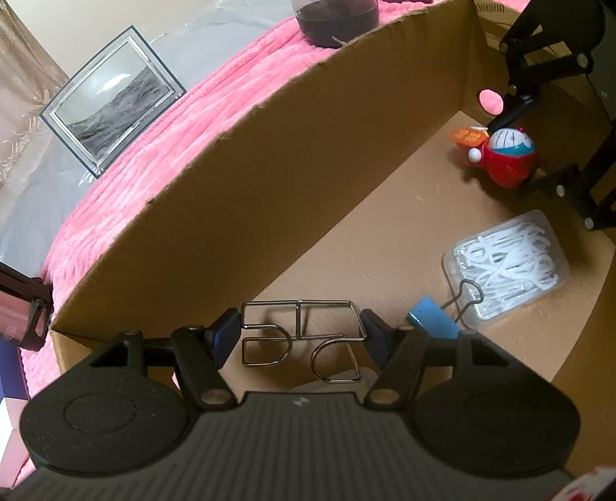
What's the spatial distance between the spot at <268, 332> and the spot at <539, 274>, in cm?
approximately 19.6 cm

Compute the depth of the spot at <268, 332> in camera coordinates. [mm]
approximately 200 mm

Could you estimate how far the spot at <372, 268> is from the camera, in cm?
approximately 19.8 cm

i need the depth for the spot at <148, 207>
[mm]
approximately 102 mm

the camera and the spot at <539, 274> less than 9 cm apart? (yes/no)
no

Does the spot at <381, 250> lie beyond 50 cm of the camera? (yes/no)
no

